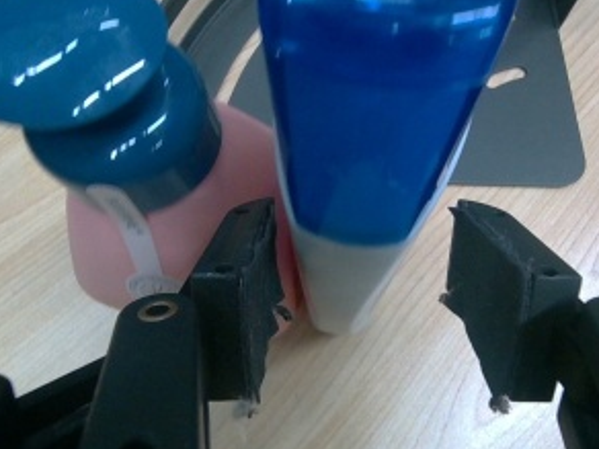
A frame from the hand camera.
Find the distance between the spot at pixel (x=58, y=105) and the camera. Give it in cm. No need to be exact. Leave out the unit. 7
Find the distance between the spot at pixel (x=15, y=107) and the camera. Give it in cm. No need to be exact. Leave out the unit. 7
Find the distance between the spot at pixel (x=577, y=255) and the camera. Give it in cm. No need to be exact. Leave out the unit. 20
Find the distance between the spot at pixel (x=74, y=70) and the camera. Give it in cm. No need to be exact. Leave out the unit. 8
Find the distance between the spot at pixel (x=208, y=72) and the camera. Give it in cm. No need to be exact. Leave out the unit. 25
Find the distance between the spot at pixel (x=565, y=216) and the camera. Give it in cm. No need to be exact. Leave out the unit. 21
